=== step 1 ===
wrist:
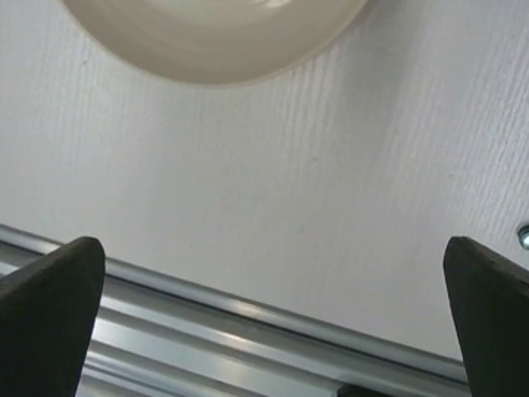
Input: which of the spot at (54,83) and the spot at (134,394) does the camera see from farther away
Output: the spot at (134,394)
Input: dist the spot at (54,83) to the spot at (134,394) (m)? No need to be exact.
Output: 0.23 metres
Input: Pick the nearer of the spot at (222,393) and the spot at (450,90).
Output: the spot at (450,90)
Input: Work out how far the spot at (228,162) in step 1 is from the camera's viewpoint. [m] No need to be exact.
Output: 0.35 metres
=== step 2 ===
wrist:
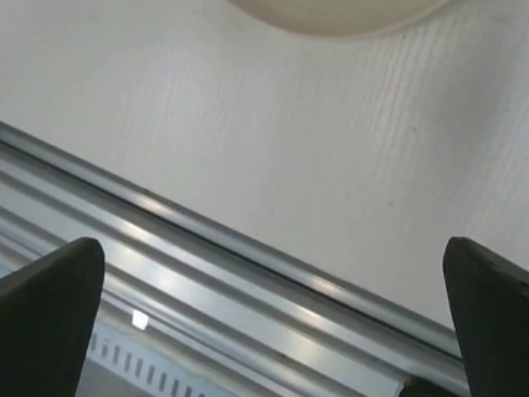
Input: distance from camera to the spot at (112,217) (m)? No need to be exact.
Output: 0.42 metres
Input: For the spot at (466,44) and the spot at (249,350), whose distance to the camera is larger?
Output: the spot at (249,350)
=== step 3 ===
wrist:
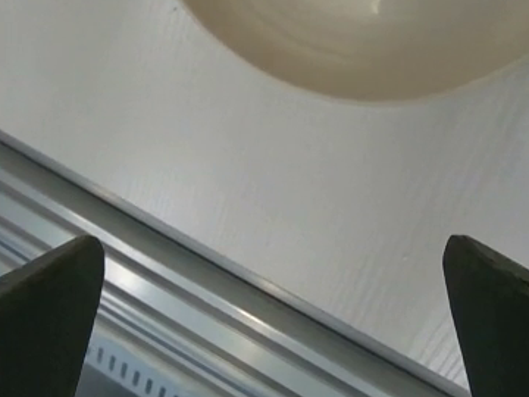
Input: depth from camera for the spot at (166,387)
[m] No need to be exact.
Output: 0.41 metres
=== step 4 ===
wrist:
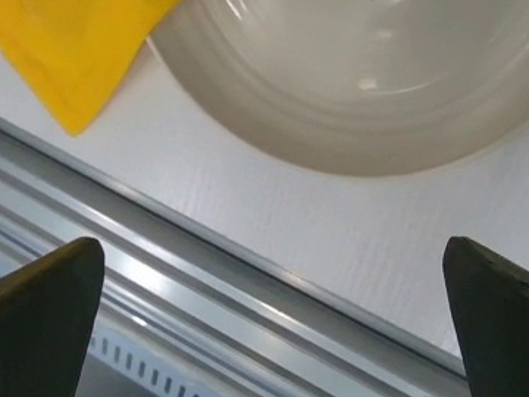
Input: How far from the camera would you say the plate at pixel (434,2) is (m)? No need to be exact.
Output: 0.22 metres
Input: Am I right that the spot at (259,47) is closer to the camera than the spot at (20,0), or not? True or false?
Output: true
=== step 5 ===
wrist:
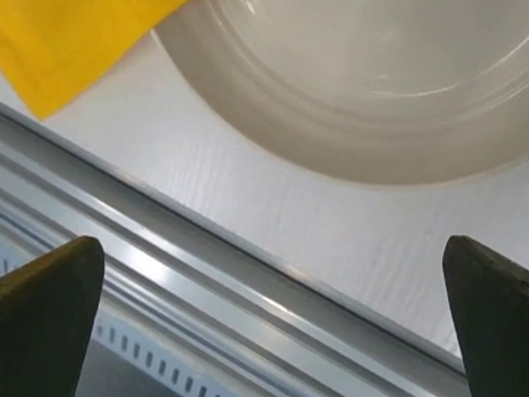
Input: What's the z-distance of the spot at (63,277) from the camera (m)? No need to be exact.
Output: 0.12 metres
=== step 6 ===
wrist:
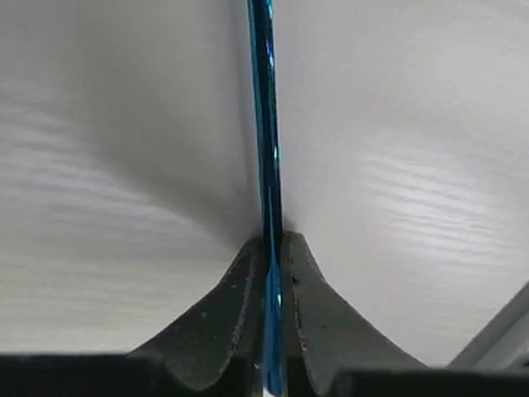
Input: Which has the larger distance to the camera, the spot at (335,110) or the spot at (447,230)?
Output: the spot at (447,230)
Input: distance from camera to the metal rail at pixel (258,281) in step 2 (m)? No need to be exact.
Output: 0.39 metres
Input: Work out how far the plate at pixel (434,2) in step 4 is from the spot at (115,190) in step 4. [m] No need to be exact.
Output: 0.22 metres
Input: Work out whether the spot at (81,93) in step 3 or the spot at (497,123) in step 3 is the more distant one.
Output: the spot at (81,93) in step 3
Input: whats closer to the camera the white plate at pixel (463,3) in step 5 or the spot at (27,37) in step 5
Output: the white plate at pixel (463,3) in step 5
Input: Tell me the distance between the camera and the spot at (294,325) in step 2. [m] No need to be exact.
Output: 0.39 metres
